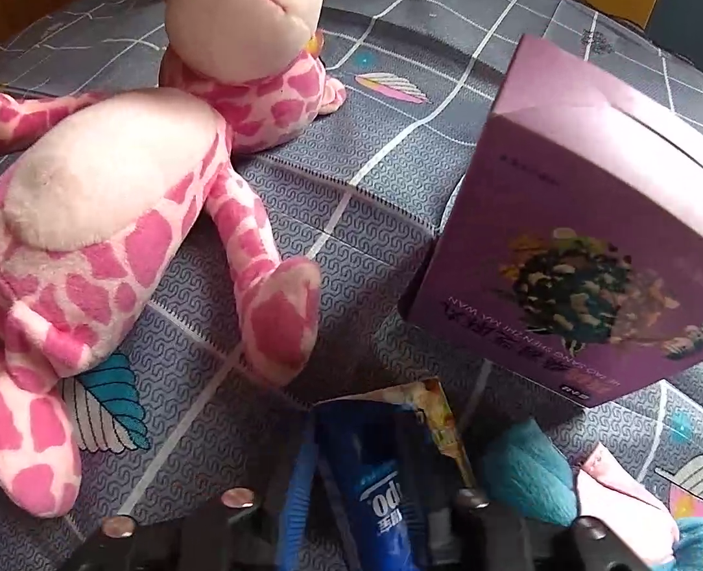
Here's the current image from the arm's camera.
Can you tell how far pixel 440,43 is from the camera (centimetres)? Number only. 32.7
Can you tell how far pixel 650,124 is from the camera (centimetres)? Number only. 8.3
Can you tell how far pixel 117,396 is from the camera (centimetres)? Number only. 14.6
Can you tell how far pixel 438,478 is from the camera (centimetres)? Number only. 8.5
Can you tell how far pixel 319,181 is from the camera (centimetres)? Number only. 21.1
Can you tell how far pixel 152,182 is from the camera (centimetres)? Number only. 12.8
